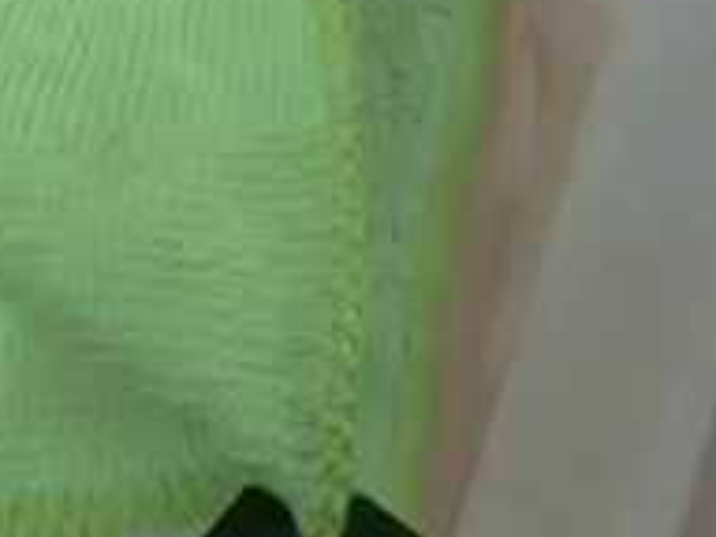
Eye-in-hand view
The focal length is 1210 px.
Of the surface at <31, 54> and the surface at <490, 277>, the shallower in depth is the surface at <31, 54>.
From the viewpoint of this photo, the surface at <490, 210> is 183mm away.
Looking at the surface at <46, 382> and the surface at <419, 505>, the camera sits closer to the surface at <46, 382>.
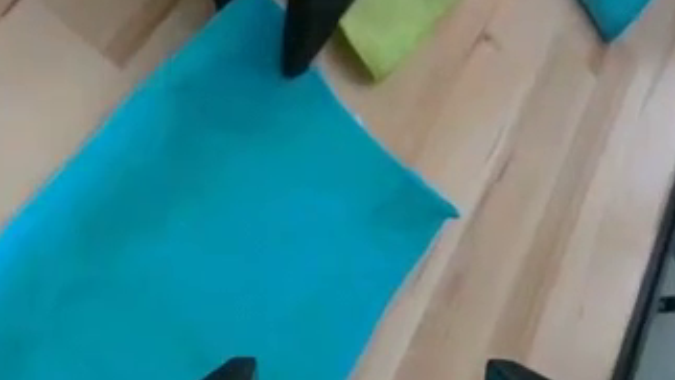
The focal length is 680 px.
Of the surface at <579, 72> and the surface at <276, 15>, the shallower in depth is the surface at <276, 15>.
From the viewpoint of this photo, the surface at <502, 157> is 384mm away.
Looking at the surface at <151, 195> and the surface at <548, 285>, the camera sits closer to the surface at <151, 195>.
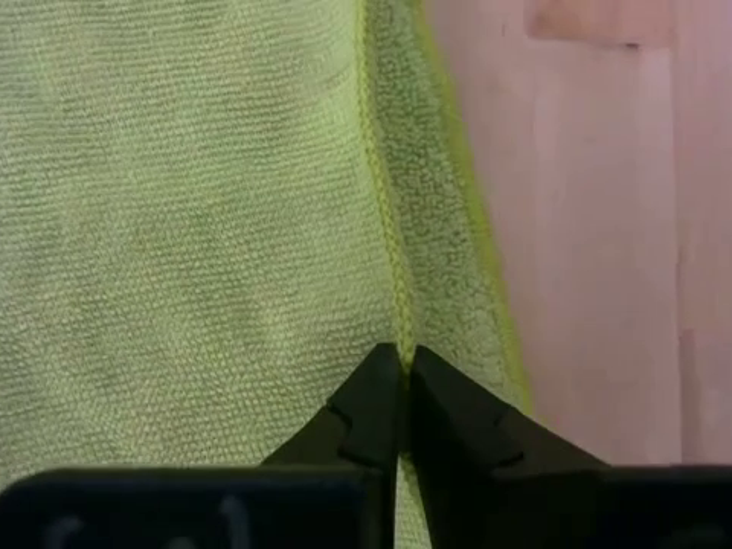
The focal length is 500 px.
Of the surface at <51, 258> and the surface at <476, 423>, the shallower in depth is the surface at <476, 423>.
From the viewpoint of this photo, the surface at <368, 113> is 126mm away.
Looking at the surface at <397, 324> and the surface at <711, 89>, the camera sits closer to the surface at <397, 324>.
